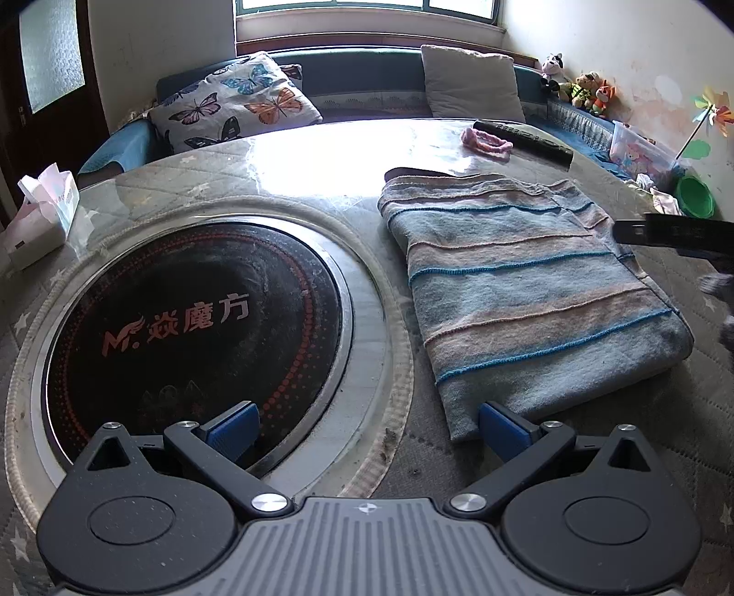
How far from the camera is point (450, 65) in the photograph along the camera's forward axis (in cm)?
138.4

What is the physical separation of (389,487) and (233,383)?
0.098 metres

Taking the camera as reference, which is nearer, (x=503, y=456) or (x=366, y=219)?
(x=503, y=456)

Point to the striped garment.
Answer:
(528, 284)

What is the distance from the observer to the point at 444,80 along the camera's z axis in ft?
4.740

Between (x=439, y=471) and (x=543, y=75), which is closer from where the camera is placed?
(x=439, y=471)

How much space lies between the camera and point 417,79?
57.95 inches

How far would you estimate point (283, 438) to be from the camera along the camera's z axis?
0.506 feet

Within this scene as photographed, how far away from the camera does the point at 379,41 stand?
157.8 cm

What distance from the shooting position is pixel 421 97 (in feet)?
5.066

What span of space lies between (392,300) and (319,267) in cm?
6.1

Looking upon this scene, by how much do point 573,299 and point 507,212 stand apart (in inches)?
3.66

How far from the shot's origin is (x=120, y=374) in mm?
170

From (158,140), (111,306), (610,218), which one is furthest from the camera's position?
(158,140)

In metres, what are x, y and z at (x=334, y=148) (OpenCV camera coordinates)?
(-0.042, -0.208, 0.371)

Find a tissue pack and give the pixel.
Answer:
(44, 216)

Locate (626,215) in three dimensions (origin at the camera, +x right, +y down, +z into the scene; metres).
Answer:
(0.320, -0.133, 0.322)

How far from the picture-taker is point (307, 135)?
40.7 cm

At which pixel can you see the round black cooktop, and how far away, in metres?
[193,321], 0.200 metres

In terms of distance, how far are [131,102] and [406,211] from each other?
186.6 centimetres
